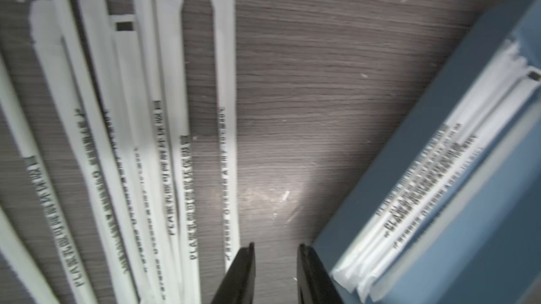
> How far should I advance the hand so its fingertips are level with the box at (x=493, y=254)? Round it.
8 cm
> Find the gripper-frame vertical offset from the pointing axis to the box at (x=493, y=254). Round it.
Down 10 cm
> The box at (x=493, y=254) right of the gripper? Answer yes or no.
Yes
